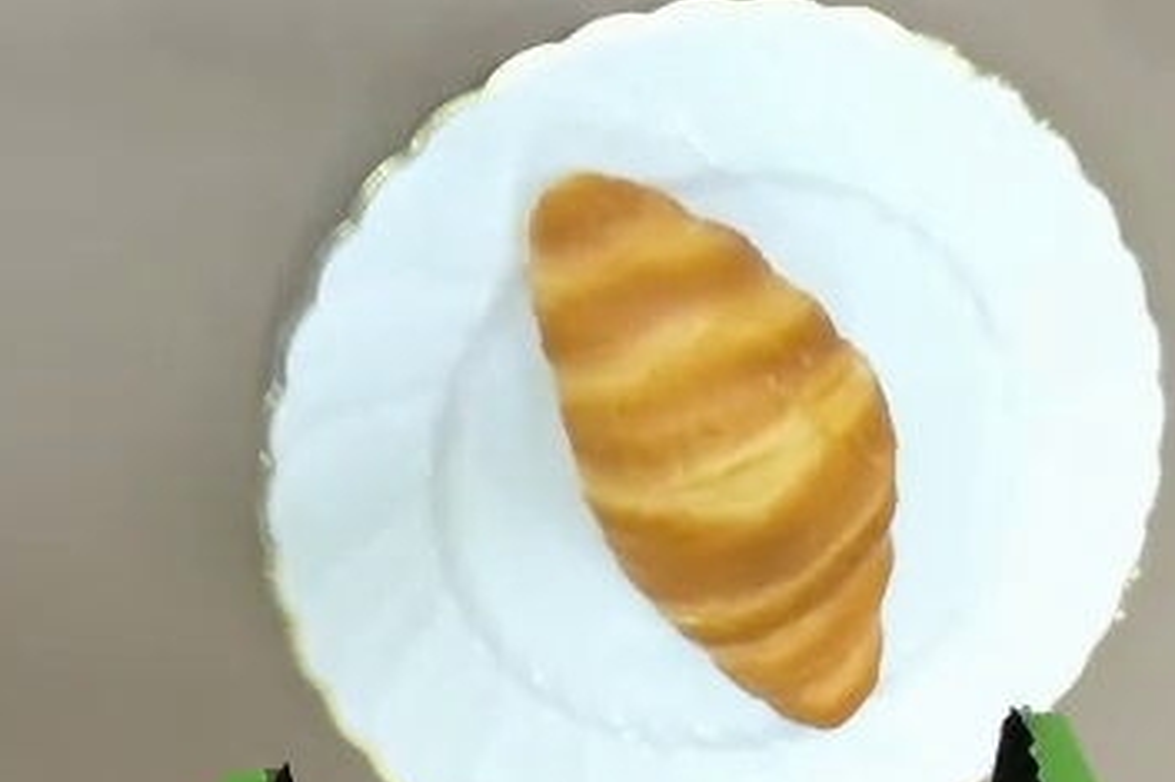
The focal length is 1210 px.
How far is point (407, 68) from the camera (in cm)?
25.8
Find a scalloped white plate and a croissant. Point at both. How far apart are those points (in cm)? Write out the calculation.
Scalloped white plate: at (477, 647), depth ≈ 28.7 cm
Croissant: at (730, 430), depth ≈ 23.9 cm
Gap in the image plane ≈ 7.4 cm
Depth gap = 28.7 - 23.9 = 4.8 cm
Straight-line distance = sqrt(gap in the image plane^2 + depth gap^2) = sqrt(7.4^2 + 4.8^2) = 8.8 cm
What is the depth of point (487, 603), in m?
0.286
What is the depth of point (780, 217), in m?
0.271
